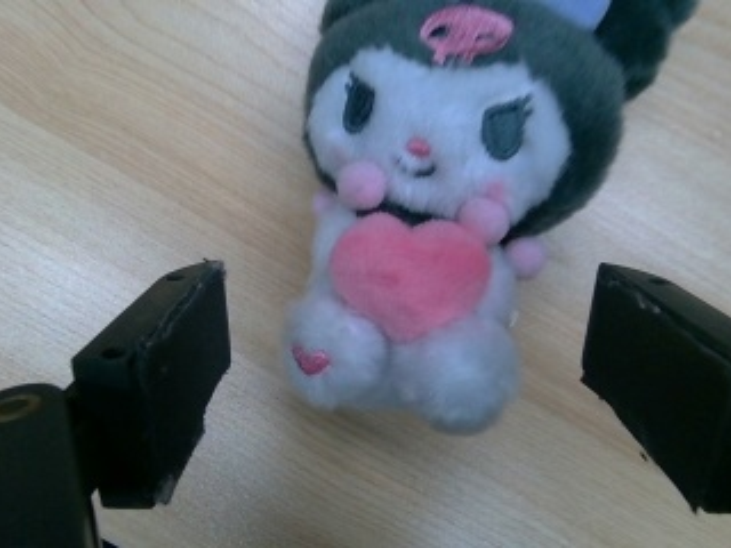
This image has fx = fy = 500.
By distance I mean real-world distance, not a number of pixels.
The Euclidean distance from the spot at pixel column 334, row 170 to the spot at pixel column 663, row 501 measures 14 centimeters.
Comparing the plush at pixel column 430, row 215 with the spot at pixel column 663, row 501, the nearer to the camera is the plush at pixel column 430, row 215.
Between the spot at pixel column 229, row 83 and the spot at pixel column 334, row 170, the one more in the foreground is the spot at pixel column 334, row 170.
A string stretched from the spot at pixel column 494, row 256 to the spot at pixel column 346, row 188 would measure 3 centimeters.
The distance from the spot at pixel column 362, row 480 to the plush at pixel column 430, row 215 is 8 centimeters.
